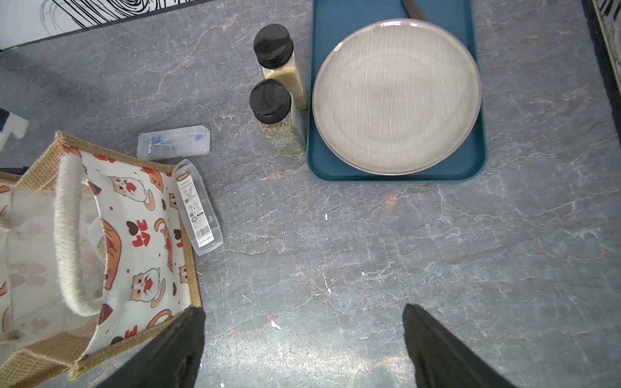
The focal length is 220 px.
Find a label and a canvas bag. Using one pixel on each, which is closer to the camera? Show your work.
Label: at (190, 198), depth: about 32.9 cm
Canvas bag: at (52, 307), depth: about 25.7 cm
Depths: 25.7 < 32.9
Closer to the camera: canvas bag
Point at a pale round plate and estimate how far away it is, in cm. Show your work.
Position in the image: (397, 91)
Edges: (326, 144), (467, 50)
Span in pixels = sqrt((467 - 326)^2 + (144 - 50)^2) = 169 px
Real span: about 20.5 cm
Depth = focal length * real span / span in pixels = 220 * 20.5 / 169 = 26.7 cm
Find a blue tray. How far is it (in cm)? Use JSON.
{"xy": [339, 16], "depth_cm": 33.8}
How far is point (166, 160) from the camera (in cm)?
36.6
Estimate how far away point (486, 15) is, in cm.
30.0
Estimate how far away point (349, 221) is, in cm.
29.3
